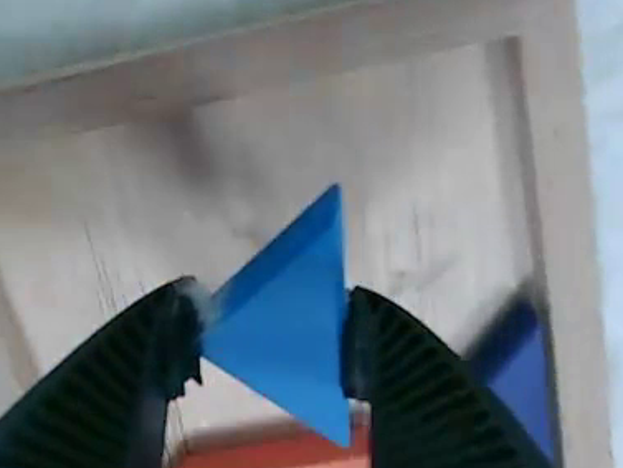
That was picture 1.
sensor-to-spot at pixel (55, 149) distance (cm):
12.9
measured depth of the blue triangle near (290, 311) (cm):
11.5
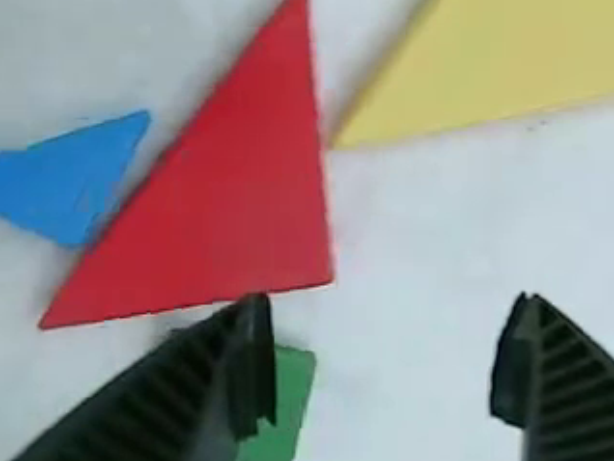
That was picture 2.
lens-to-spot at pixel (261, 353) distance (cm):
12.1
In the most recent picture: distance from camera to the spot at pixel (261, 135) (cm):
19.0
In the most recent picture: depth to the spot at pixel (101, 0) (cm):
18.8
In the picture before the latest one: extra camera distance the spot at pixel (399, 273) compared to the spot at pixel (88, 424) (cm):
5.1
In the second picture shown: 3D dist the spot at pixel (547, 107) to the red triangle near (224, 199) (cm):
7.6
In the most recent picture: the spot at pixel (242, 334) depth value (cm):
11.7
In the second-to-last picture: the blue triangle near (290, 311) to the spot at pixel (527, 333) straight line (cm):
5.4
